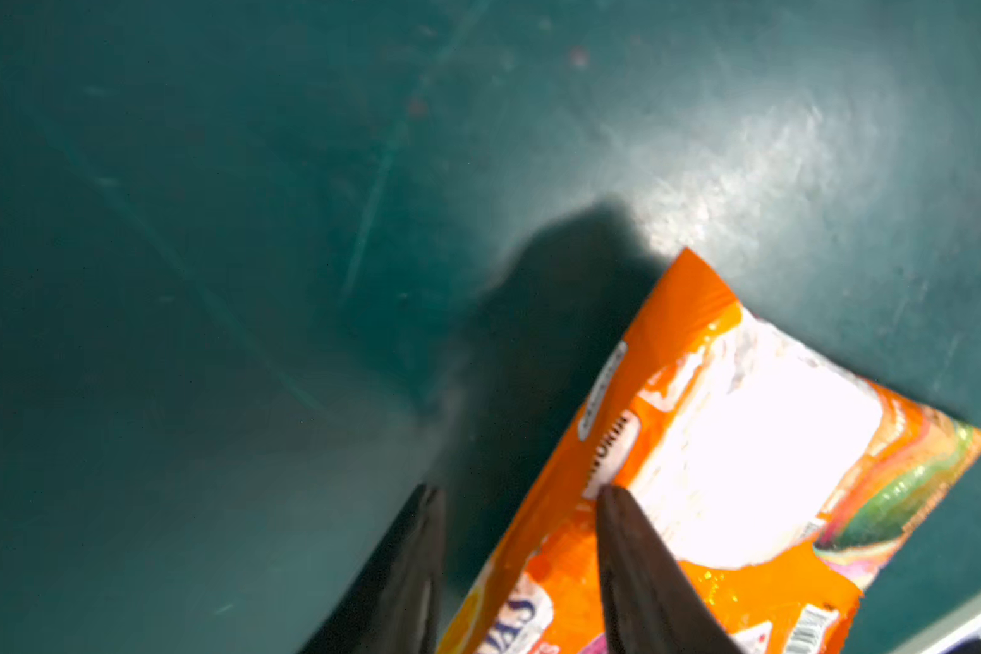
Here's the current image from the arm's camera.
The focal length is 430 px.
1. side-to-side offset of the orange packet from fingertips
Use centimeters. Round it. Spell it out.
Seven centimetres to the right
